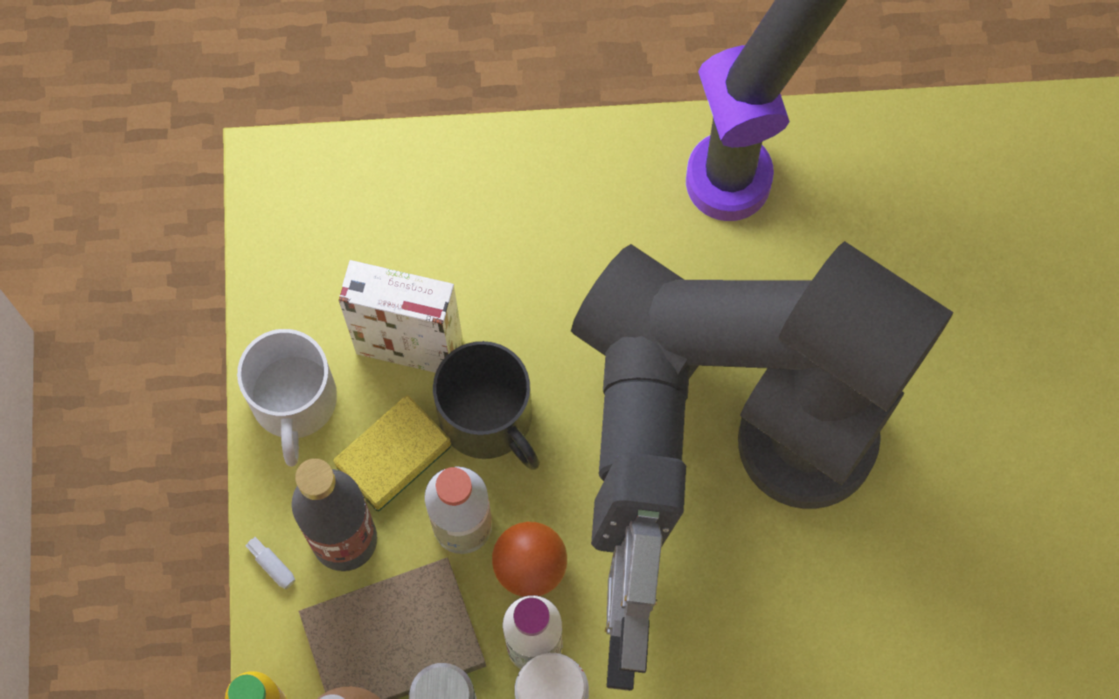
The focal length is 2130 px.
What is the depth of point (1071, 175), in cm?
201.8
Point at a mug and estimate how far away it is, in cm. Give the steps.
Pixel: (288, 386)
Edge pixels: (257, 337), (319, 428)
Size in the image = √((319 − 257)² + (428 − 337)²) = 110 px
Real size ≈ 10.0 cm
Distance from the camera = focal length × real size / size in the image = 2130 × 10.0 / 110 = 193.6 cm
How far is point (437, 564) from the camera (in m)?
1.887
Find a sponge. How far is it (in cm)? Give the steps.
Pixel: (392, 453)
Edge pixels: (370, 427), (415, 478)
Size in the image = √((415 − 370)² + (478 − 427)²) = 68 px
Real size ≈ 6.2 cm
Distance from the camera = focal length × real size / size in the image = 2130 × 6.2 / 68 = 194.2 cm
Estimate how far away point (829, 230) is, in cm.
200.3
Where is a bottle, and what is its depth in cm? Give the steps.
Pixel: (459, 509)
Edge pixels: (429, 516), (489, 504)
Size in the image = √((489 − 429)² + (516 − 504)²) = 61 px
Real size ≈ 5.1 cm
Distance from the camera = focal length × real size / size in the image = 2130 × 5.1 / 61 = 178.1 cm
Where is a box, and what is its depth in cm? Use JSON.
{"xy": [399, 316], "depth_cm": 182.2}
